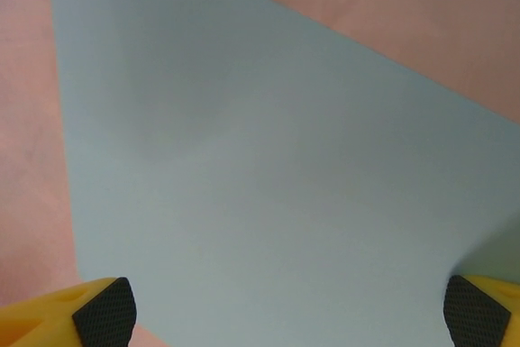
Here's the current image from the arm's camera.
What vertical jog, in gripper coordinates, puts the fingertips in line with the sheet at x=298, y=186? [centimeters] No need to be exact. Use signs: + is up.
2

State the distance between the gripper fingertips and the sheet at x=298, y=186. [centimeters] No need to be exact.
3

